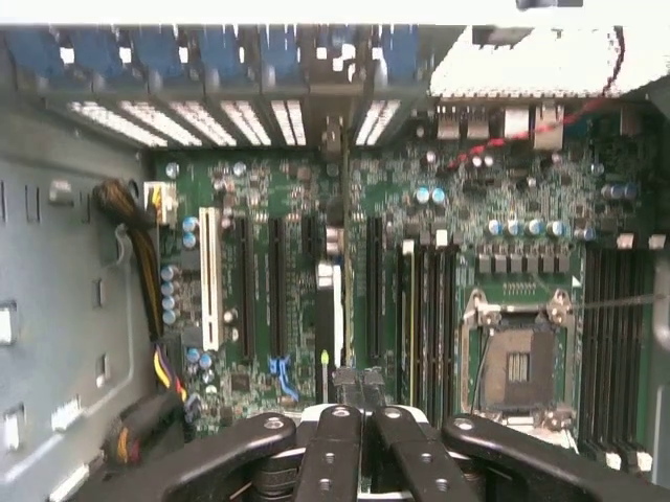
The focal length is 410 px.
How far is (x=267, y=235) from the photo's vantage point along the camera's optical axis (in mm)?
261

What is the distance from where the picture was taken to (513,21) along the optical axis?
0.365 feet

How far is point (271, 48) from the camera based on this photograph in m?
0.14

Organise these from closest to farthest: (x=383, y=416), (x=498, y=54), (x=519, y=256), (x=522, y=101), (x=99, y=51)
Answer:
(x=383, y=416) → (x=99, y=51) → (x=498, y=54) → (x=522, y=101) → (x=519, y=256)

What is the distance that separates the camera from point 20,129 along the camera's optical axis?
0.496 feet

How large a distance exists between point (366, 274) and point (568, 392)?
6.26 inches

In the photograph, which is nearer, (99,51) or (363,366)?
(99,51)

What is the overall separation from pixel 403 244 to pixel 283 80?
0.414 feet

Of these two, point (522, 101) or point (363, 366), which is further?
point (363, 366)

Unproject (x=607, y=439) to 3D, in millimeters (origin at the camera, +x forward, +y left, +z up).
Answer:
(274, -184, -124)

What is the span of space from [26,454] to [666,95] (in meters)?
0.33

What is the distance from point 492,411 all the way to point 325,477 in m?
0.23

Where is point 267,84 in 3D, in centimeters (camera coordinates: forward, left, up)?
(14.9, 2.4, 6.3)

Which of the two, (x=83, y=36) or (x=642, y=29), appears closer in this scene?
(x=83, y=36)

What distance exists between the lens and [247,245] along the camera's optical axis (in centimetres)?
25.8

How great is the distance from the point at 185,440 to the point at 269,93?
228 millimetres

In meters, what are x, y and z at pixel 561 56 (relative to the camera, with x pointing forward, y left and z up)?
(0.172, -0.096, 0.084)

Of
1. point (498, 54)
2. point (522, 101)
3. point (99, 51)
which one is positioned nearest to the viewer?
point (99, 51)

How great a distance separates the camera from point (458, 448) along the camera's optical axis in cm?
9.6

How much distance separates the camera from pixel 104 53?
0.13m

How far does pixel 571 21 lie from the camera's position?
11.2cm

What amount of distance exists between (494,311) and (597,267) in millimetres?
75

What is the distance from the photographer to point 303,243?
0.26 meters
